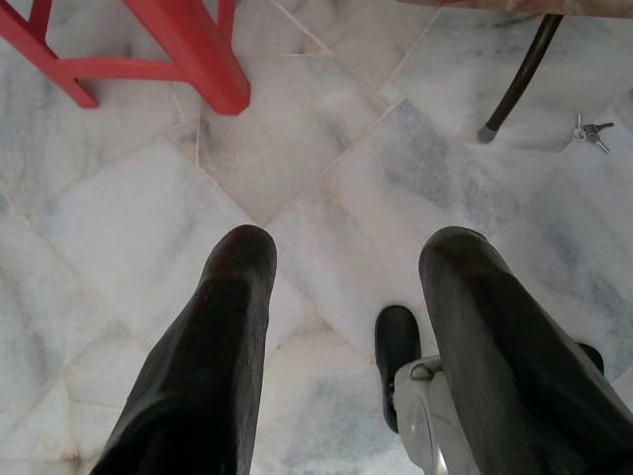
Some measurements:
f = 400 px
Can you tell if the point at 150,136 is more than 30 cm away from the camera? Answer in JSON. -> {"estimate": true}
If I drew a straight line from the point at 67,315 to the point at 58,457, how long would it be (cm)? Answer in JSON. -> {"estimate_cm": 24.0}
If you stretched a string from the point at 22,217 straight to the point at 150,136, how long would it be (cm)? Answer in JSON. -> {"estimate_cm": 28.5}
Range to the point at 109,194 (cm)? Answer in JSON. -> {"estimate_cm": 72.4}
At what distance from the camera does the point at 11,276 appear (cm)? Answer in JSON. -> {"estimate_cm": 72.6}
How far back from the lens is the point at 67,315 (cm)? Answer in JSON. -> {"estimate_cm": 70.6}
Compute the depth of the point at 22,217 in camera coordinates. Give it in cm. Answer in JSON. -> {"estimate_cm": 73.8}
